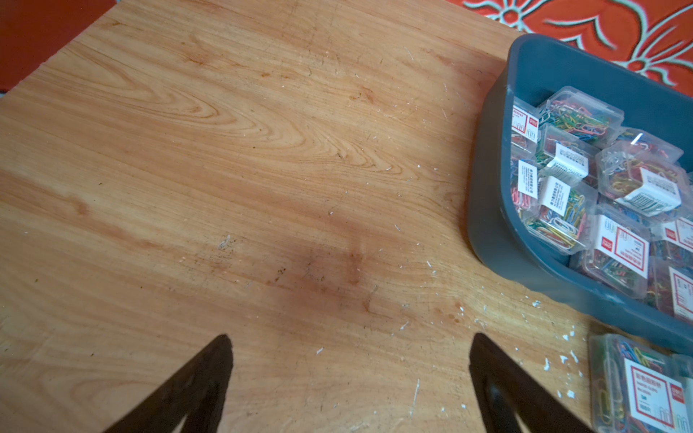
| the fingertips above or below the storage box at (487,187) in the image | below |
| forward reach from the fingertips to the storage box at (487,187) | 11.1cm |
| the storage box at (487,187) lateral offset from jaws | 10.5cm right |
